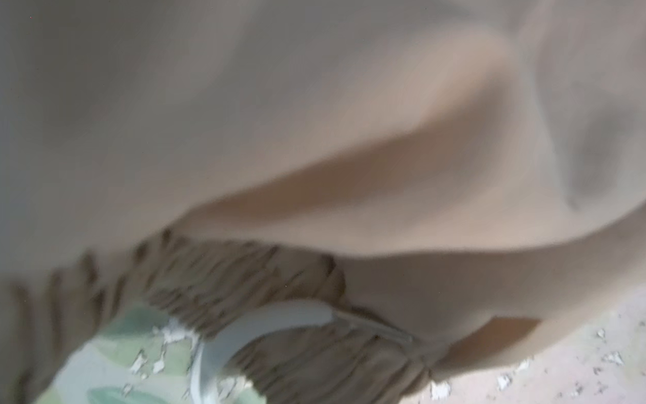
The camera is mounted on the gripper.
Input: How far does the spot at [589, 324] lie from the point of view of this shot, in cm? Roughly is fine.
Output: Approx. 13 cm.
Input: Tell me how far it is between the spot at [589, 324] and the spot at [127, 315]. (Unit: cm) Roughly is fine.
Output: Approx. 18 cm.
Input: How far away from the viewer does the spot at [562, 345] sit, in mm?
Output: Approx. 131 mm.
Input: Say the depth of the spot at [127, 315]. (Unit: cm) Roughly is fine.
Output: Approx. 12 cm.
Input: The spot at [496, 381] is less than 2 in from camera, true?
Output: Nope.
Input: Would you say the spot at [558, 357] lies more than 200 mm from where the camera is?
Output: Nope.
